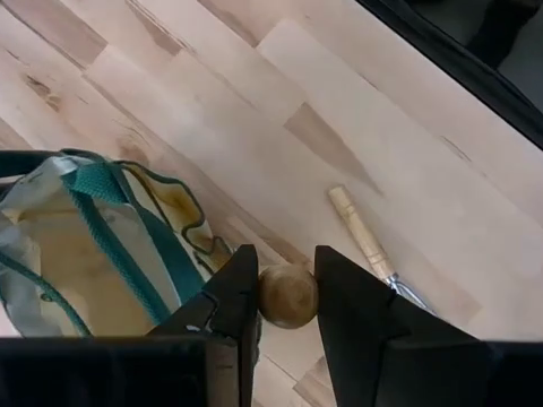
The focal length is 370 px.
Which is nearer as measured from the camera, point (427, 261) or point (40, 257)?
point (40, 257)

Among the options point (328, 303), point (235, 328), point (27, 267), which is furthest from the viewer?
point (27, 267)

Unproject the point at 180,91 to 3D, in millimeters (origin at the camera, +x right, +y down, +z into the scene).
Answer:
(-91, -112, 360)

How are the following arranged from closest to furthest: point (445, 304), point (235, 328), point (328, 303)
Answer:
point (235, 328) → point (328, 303) → point (445, 304)

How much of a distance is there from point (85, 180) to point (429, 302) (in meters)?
0.31

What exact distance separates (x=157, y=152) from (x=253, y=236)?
0.13 meters

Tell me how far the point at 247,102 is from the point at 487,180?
0.23 metres

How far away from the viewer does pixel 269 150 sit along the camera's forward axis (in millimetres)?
354

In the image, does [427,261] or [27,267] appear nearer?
[27,267]

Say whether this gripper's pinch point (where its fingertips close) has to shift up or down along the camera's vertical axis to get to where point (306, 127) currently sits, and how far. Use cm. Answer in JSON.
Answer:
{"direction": "up", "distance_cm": 9.3}

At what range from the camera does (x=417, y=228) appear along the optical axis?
1.135ft

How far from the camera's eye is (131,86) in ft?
1.19

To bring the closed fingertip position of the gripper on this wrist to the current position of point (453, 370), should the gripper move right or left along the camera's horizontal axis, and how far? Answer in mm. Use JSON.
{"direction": "right", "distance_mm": 17}

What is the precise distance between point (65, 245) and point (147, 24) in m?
0.25

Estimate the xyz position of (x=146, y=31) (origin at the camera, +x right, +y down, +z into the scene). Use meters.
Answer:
(-0.126, -0.174, 0.363)

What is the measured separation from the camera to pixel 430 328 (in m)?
0.06

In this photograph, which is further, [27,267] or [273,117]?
[273,117]

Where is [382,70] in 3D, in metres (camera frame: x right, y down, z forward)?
(0.104, -0.125, 0.351)

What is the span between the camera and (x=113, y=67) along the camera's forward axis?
364mm

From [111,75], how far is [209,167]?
5.51 inches

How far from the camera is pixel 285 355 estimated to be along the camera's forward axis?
1.148 ft

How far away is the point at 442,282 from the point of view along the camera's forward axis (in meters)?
0.34

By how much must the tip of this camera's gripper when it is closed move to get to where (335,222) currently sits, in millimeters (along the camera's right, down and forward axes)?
(55, -2, 240)

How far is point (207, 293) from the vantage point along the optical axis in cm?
7.5

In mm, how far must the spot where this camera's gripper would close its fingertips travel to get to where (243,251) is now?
16

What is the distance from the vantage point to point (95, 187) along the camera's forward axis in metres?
0.20

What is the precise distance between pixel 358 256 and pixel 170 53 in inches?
10.63
